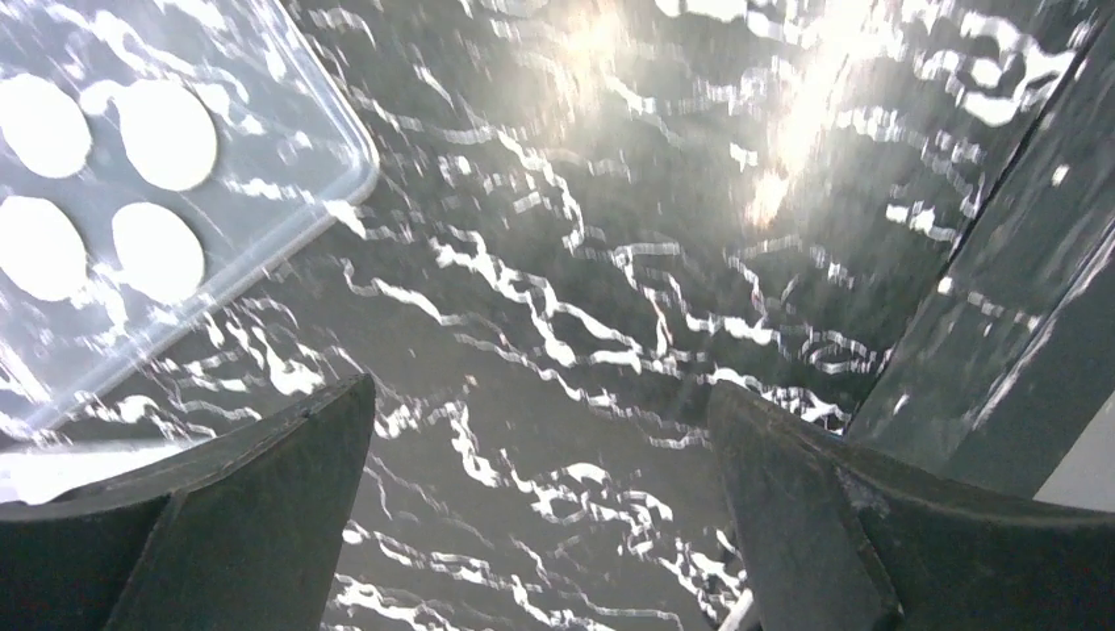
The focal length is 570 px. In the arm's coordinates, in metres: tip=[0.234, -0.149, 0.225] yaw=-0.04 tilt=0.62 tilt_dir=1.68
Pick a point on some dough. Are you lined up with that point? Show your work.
Dough: at (161, 253)
Where the gripper would land if lowered vertically: (579, 261)
Gap right in the picture ≈ -0.284 m
Gap up in the picture ≈ 0.000 m
Picture right, in the arm's axes = (cos(yaw), sin(yaw)) = (cos(-0.04), sin(-0.04)) = (0.999, -0.040)
Picture up, in the arm's axes = (-sin(yaw), cos(yaw)) = (0.040, 0.999)
Move = gap right × picture right + gap up × picture up = -0.284 × (0.999, -0.040) + 0.000 × (0.040, 0.999) = (-0.284, 0.011) m
Target = tip + move = (0.234, -0.149) + (-0.284, 0.011) = (-0.050, -0.138) m
Length of the move = √((-0.284)² + 0.011²) = 0.284 m
Lined up (within 0.02 m)? 0.284 ≥ 0.02, so no
